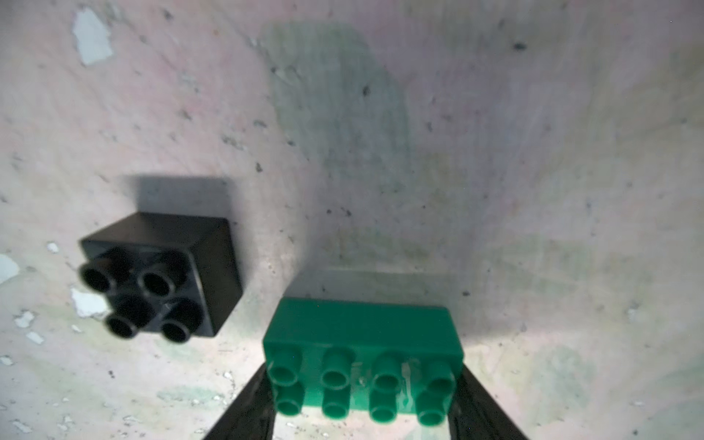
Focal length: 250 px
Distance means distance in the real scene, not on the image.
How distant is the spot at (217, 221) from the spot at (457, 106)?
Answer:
About 80 millimeters.
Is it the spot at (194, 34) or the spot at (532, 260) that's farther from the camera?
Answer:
The spot at (532, 260).
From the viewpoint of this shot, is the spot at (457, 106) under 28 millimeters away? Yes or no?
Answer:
No.
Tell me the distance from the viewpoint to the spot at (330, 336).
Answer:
About 79 millimeters.
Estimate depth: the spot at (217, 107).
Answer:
About 71 millimeters.
